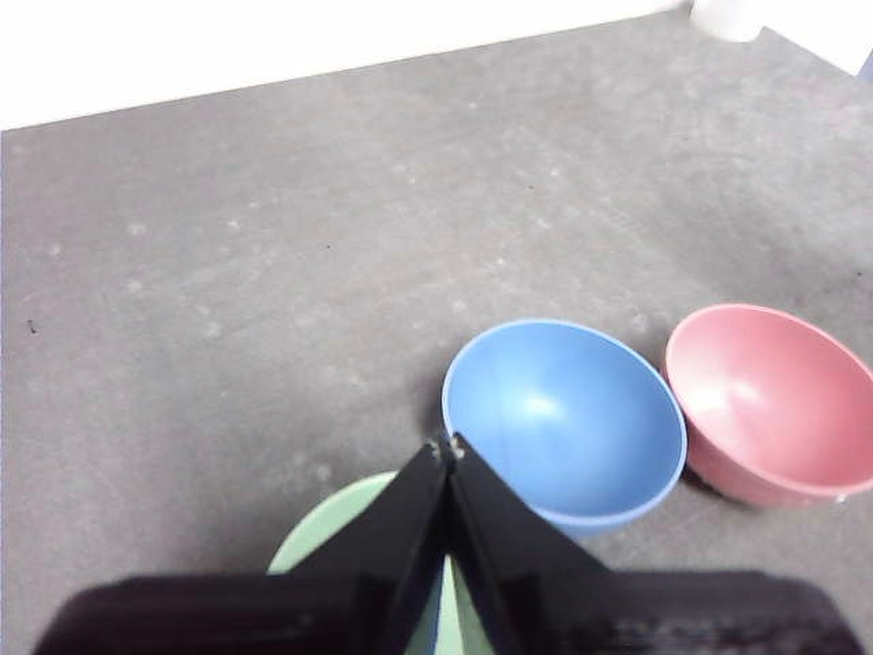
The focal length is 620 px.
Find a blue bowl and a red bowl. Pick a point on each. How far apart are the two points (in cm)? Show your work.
Blue bowl: at (562, 408), depth ≈ 45.1 cm
Red bowl: at (774, 396), depth ≈ 48.8 cm
Difference in the image plane ≈ 17.2 cm
Depth difference = 48.8 − 45.1 = 3.7 cm
Straight-line distance = √(difference in the image plane² + depth difference²) = √(17.2² + 3.7²) = 17.6 cm
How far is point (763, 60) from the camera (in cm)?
91.6
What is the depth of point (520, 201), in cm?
64.1
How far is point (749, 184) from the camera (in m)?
0.70
